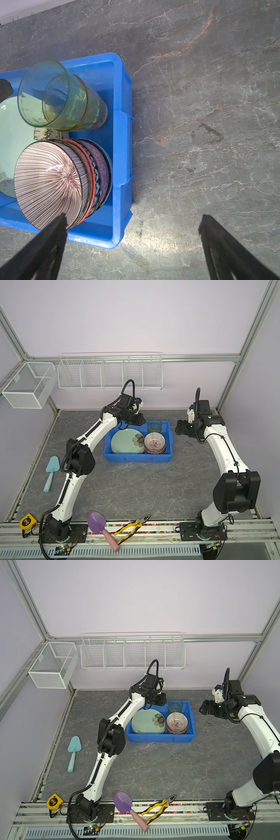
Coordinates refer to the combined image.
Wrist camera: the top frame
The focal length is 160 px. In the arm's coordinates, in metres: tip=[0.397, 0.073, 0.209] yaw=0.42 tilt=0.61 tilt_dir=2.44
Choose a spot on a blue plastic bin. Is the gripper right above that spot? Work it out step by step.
Blue plastic bin: pixel (123, 97)
Spot straight below the gripper: (164, 173)
Offset right in the picture ≈ -0.044 m
Offset up in the picture ≈ 0.107 m
Picture right, in the arm's axes = (cos(yaw), sin(yaw)) = (cos(0.42), sin(0.42)) = (0.913, 0.408)
Picture up, in the arm's axes = (-sin(yaw), cos(yaw)) = (-0.408, 0.913)
Move = offset right × picture right + offset up × picture up = -0.044 × (0.913, 0.408) + 0.107 × (-0.408, 0.913) = (-0.084, 0.080) m
Goal = tip + move = (0.397, 0.073) + (-0.084, 0.080) = (0.313, 0.153) m
Length of the move = √((-0.084)² + 0.080²) = 0.116 m
Lined up (within 0.02 m)? 0.116 ≥ 0.02, so no
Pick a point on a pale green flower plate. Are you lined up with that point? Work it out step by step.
Pale green flower plate: pixel (8, 131)
Spot straight below the gripper: (164, 173)
Offset right in the picture ≈ -0.332 m
Offset up in the picture ≈ 0.079 m
Picture right, in the arm's axes = (cos(yaw), sin(yaw)) = (cos(0.42), sin(0.42)) = (0.913, 0.408)
Picture up, in the arm's axes = (-sin(yaw), cos(yaw)) = (-0.408, 0.913)
Move = offset right × picture right + offset up × picture up = -0.332 × (0.913, 0.408) + 0.079 × (-0.408, 0.913) = (-0.335, -0.063) m
Goal = tip + move = (0.397, 0.073) + (-0.335, -0.063) = (0.062, 0.010) m
Length of the move = √((-0.335)² + (-0.063)²) = 0.341 m
Lined up (within 0.02 m)? 0.341 ≥ 0.02, so no
